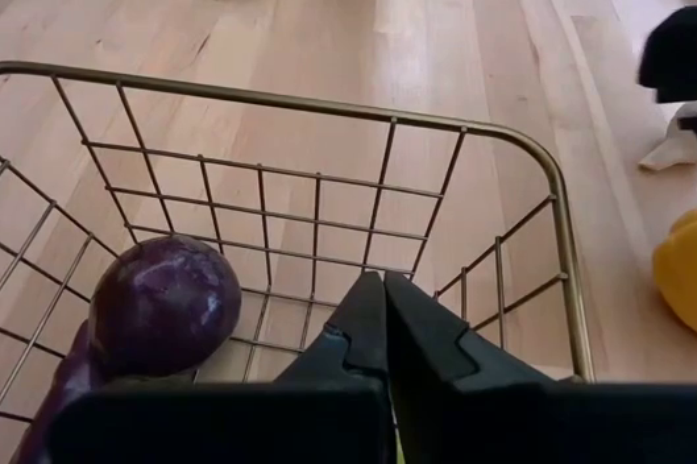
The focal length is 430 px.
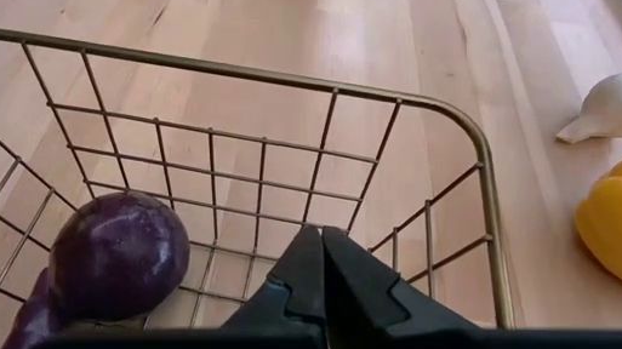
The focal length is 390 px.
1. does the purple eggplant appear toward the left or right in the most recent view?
left
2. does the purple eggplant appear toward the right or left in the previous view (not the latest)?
left
